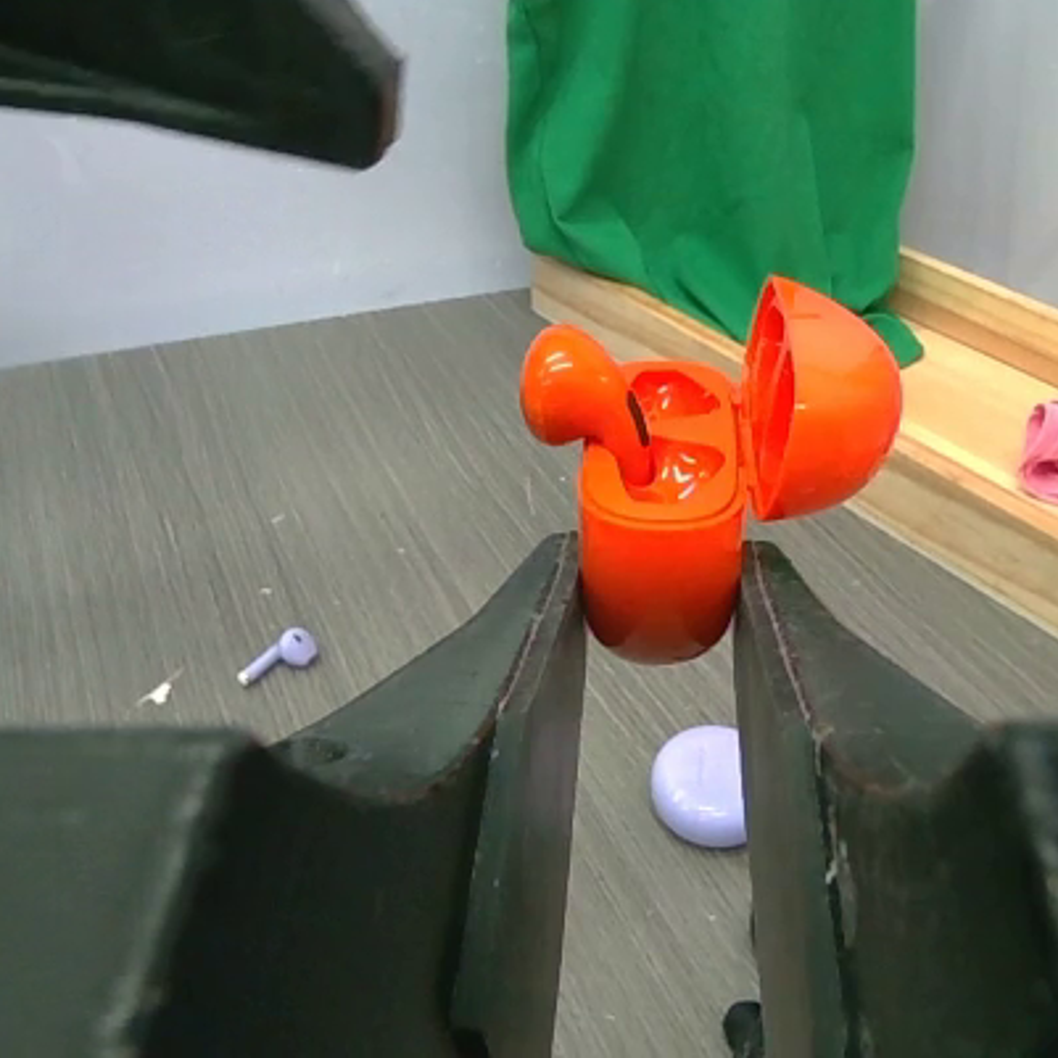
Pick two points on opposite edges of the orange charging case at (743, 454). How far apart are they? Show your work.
True span ~ 3.9 cm
Opposite edges: (582, 504), (900, 407)
Span in the image = sqrt((900 - 582)**2 + (504 - 407)**2) = 332 px
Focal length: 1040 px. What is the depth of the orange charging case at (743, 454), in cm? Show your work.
Depth = focal length * true span / span in the image = 1040 * 3.9 / 332 = 12.2 cm
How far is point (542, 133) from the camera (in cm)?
65.5
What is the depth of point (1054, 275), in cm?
76.7
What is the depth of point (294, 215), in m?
0.72
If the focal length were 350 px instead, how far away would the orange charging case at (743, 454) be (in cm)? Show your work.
Depth = focal length * true span / span in the image = 350 * 3.9 / 332 = 4.1 cm
